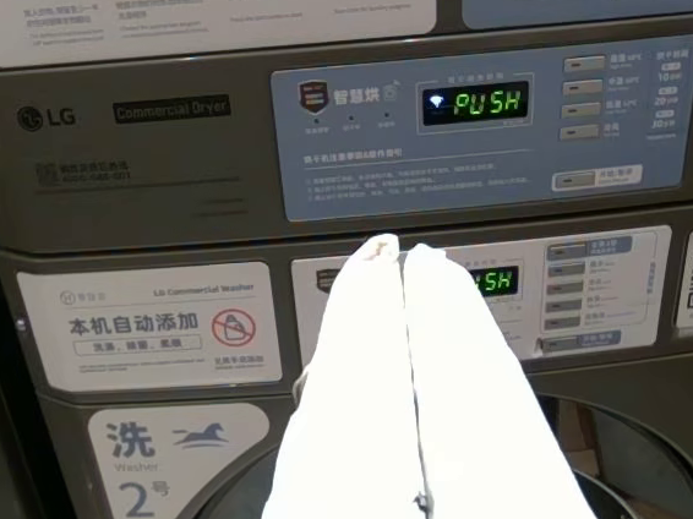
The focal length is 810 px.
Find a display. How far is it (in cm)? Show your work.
Position in the image: (470, 102)
Edges: (422, 108), (527, 99)
Apparent size = sqrt((527 - 422)^2 + (108 - 99)^2) = 105 px
True size: about 6.9 cm
Depth = focal length * true size / apparent size = 810 * 6.9 / 105 = 53.2 cm
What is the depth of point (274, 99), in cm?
51.4
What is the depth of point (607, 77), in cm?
51.9
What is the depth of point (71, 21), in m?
0.49
